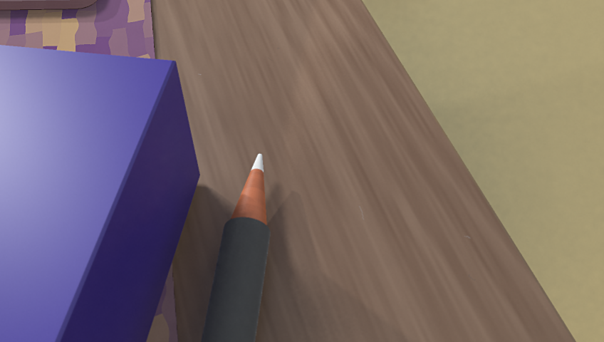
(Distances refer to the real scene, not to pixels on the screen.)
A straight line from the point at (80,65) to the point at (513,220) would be 129.4cm long.
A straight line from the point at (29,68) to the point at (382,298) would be 13.8cm long.
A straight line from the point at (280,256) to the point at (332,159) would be 5.0cm long.
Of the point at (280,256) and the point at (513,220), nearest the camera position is the point at (280,256).
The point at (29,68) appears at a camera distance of 21.1cm.
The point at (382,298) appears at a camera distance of 22.5cm.
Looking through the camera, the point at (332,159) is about 26.5cm away.
